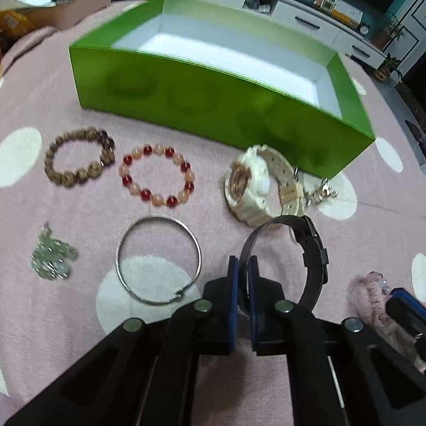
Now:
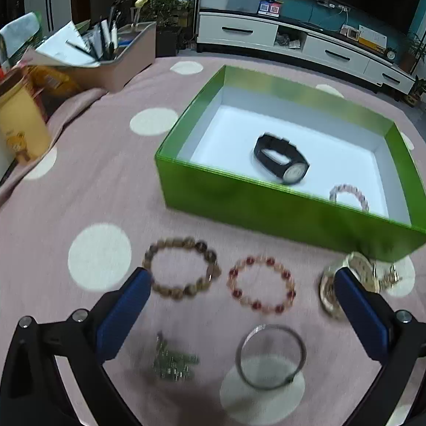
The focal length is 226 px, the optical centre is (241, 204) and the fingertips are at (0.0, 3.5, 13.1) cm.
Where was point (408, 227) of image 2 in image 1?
[336, 118]
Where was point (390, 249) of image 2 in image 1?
[322, 162]
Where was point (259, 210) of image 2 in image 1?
[169, 97]
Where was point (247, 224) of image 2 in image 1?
[156, 118]
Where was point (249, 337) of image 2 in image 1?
[134, 230]
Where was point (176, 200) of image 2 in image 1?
[87, 97]
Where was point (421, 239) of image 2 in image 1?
[356, 144]
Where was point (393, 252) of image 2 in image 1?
[325, 166]
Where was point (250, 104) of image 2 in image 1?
[187, 29]
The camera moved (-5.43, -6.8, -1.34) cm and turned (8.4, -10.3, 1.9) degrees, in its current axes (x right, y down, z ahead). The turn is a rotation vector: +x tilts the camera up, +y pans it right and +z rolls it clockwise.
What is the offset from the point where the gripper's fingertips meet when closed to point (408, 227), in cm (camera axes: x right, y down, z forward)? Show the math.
Match in image 1: (336, 118)
Lens distortion: too large to triangulate
Estimated depth ≈ 16.2 cm
Right of the camera ≈ 15.0 cm
Down from the camera ≈ 2.1 cm
From the fingertips = (right, down, depth) − fingertips = (15.0, 2.1, 16.2) − (0.0, 3.5, 13.1) = (15.0, -1.4, 3.1) cm
Between the fingers? no
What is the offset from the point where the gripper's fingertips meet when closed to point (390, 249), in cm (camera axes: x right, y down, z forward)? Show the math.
Match in image 1: (322, 162)
Lens distortion: too large to triangulate
Estimated depth ≈ 19.8 cm
Right of the camera ≈ 15.9 cm
Down from the camera ≈ 4.8 cm
From the fingertips = (right, down, depth) − fingertips = (15.9, 4.8, 19.8) − (0.0, 3.5, 13.1) = (15.9, 1.3, 6.7) cm
Between the fingers? no
